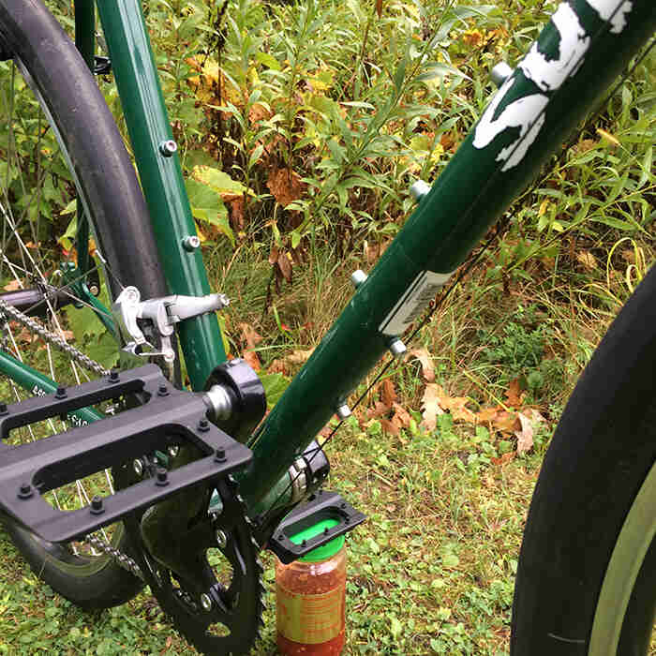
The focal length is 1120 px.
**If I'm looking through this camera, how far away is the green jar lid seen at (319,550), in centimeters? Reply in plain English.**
In this image, the depth of the green jar lid seen at (319,550) is roughly 133.7 centimeters.

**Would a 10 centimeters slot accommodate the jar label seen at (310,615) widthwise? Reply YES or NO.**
YES.

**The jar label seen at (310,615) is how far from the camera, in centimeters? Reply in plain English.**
Relative to the camera, the jar label seen at (310,615) sits at a depth of 138.7 centimeters.

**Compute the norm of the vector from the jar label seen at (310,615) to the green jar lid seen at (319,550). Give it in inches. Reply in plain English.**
The actual distance between the jar label seen at (310,615) and the green jar lid seen at (319,550) is close to 4.1 inches.

